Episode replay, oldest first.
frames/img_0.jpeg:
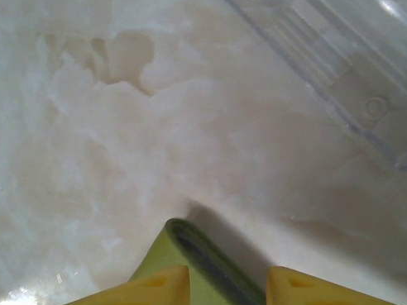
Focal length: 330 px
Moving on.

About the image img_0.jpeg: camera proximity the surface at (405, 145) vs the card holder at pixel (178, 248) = The surface at (405, 145).
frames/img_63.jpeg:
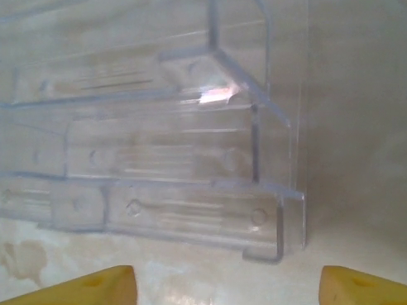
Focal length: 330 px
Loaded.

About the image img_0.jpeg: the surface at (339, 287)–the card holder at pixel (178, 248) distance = 7 centimeters.
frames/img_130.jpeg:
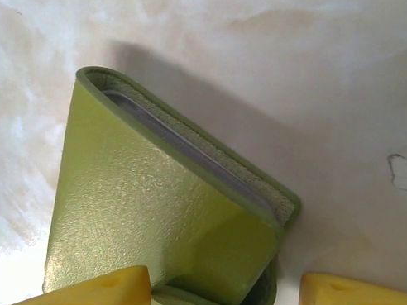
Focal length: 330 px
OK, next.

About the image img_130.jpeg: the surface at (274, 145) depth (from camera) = 8 centimeters.
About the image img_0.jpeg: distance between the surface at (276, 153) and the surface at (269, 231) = 3 centimeters.
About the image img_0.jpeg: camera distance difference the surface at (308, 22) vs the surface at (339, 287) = 4 centimeters.
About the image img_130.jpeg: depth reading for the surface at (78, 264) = 11 centimeters.
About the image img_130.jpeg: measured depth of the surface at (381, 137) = 7 centimeters.
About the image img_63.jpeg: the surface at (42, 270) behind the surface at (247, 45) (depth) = 6 centimeters.
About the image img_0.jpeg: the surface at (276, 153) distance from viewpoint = 12 centimeters.
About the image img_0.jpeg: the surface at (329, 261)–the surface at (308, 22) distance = 9 centimeters.
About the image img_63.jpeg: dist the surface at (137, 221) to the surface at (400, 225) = 11 centimeters.
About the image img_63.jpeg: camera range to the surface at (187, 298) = 14 centimeters.
